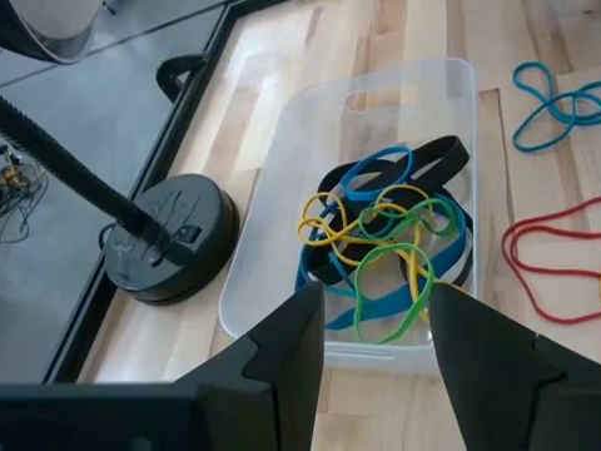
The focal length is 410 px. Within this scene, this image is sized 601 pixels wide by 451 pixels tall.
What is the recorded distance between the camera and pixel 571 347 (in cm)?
20.8

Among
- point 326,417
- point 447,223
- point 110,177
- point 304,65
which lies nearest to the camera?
point 326,417

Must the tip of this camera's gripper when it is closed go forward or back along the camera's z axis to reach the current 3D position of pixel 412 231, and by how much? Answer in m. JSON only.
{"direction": "forward", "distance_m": 0.157}

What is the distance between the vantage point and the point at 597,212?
0.782ft

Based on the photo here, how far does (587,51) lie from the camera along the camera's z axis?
30.7 cm

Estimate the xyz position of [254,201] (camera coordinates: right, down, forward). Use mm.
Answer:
(-42, -23, 391)

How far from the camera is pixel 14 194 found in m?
2.726

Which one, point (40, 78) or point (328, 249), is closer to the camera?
point (328, 249)

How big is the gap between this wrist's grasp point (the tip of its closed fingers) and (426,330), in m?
0.160

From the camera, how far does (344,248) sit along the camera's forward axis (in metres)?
0.274

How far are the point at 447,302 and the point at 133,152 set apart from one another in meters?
2.432

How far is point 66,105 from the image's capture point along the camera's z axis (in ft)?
10.158

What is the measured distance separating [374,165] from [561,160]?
136mm

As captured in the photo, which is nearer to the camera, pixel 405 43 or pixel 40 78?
pixel 405 43

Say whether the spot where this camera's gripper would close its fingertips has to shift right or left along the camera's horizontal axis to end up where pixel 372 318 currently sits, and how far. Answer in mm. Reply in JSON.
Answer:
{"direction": "right", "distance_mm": 27}

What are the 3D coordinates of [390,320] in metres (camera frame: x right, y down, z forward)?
(0.059, 0.062, 0.263)

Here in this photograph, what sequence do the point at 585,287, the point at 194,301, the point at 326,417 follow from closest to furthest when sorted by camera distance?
1. the point at 585,287
2. the point at 326,417
3. the point at 194,301

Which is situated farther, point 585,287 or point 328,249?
point 328,249

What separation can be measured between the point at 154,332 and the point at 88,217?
2.098 m

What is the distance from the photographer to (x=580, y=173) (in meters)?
0.257

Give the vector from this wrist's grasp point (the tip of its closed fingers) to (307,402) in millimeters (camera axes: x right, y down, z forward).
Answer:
(-20, 15, -27)

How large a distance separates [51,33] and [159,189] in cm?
21.2

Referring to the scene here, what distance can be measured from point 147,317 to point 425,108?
1.017 feet

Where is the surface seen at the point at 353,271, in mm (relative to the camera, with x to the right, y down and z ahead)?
(37, 31, 274)

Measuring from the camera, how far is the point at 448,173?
27.4 centimetres

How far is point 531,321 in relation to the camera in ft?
0.736

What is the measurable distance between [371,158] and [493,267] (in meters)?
0.127
